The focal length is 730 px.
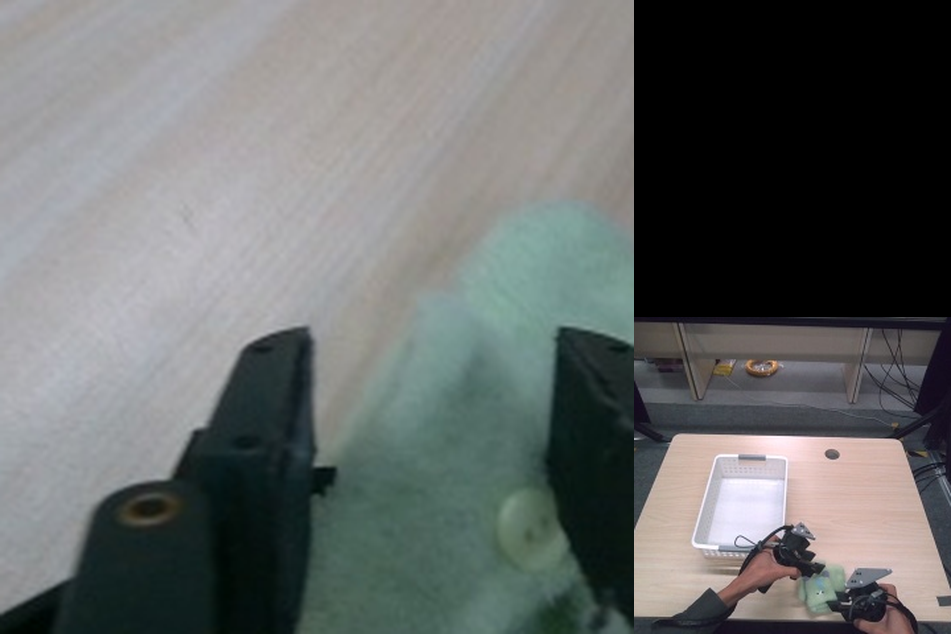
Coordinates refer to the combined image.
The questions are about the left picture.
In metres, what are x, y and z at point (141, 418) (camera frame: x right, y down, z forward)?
(-0.032, 0.019, 0.135)

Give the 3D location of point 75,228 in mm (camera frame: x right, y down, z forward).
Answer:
(-47, -17, 147)

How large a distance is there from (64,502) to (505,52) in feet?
0.504

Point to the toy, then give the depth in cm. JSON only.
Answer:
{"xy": [578, 279], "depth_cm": 13.8}

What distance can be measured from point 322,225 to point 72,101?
5.9 centimetres

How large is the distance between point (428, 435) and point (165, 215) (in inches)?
2.79

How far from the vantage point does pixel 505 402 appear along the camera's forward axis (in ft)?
0.379

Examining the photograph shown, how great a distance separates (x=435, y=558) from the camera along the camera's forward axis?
0.117m

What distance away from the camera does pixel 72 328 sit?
0.139 m

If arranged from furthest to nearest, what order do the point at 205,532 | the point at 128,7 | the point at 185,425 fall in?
the point at 128,7, the point at 185,425, the point at 205,532

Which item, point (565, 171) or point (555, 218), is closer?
point (555, 218)

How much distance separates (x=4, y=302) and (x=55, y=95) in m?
0.049

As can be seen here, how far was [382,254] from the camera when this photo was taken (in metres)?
0.159

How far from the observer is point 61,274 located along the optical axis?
0.143 meters

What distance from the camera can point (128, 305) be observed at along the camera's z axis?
14.3 cm

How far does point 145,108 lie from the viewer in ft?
0.533

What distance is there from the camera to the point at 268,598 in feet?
0.239
